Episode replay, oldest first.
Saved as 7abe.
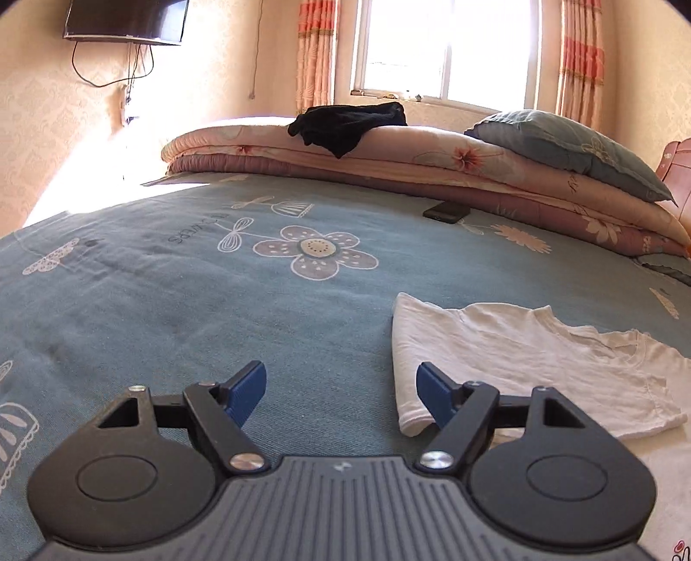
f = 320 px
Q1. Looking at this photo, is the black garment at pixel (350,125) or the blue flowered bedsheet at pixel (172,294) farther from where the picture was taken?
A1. The black garment is the more distant one.

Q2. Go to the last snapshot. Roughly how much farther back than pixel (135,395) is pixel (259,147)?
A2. Around 0.817 metres, I think.

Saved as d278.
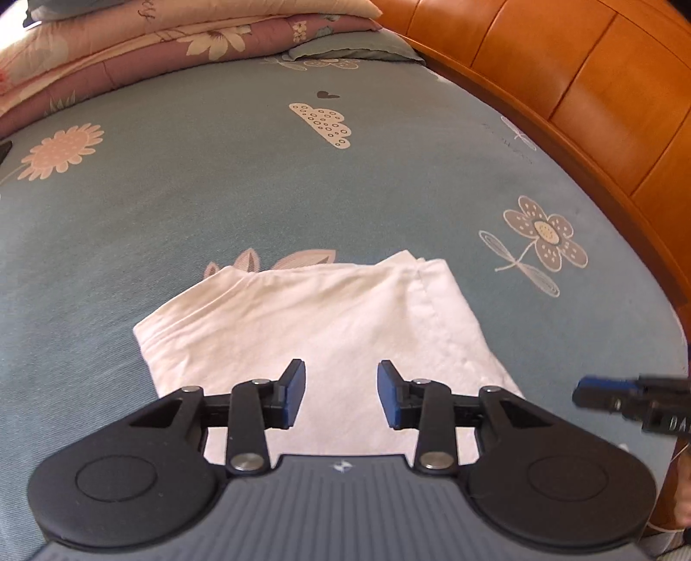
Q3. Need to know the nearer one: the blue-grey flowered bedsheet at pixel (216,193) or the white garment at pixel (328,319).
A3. Going with the white garment.

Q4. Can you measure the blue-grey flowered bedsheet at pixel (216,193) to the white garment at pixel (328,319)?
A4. Around 0.183 metres, point to point.

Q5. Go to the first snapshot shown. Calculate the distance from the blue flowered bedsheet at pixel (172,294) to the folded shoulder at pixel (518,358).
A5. The distance is about 0.372 metres.

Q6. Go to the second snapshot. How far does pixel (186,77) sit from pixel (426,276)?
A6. They're about 0.587 metres apart.

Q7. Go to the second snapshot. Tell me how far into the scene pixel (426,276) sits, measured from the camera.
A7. Maybe 0.290 metres.

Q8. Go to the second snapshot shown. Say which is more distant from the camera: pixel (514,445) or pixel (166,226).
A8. Pixel (166,226), by depth.

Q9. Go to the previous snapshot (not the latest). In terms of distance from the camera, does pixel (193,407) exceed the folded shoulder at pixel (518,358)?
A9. no

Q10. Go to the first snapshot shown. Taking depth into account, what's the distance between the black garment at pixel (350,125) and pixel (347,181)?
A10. Roughly 0.168 metres in a straight line.

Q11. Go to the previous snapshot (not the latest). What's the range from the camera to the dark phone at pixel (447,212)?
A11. Somewhere near 0.721 metres.

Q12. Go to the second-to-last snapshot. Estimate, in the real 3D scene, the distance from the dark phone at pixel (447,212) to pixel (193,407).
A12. Somewhere around 0.738 metres.

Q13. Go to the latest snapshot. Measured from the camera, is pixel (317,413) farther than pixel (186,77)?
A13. no

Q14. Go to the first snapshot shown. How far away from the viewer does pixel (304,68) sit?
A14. 2.014 metres.

